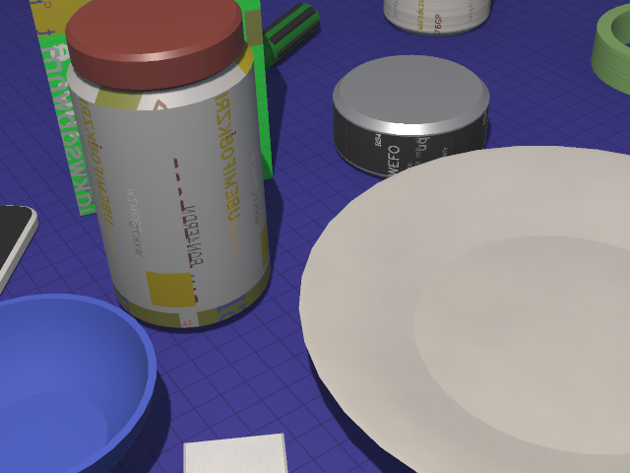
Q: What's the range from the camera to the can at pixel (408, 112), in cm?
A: about 47.3 centimetres
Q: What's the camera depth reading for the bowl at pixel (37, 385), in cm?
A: about 36.8 centimetres
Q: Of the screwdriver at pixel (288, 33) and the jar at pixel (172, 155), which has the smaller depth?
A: the jar
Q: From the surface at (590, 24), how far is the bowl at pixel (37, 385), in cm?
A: about 44.8 centimetres
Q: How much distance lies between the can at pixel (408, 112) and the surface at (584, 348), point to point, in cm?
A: about 15.8 centimetres
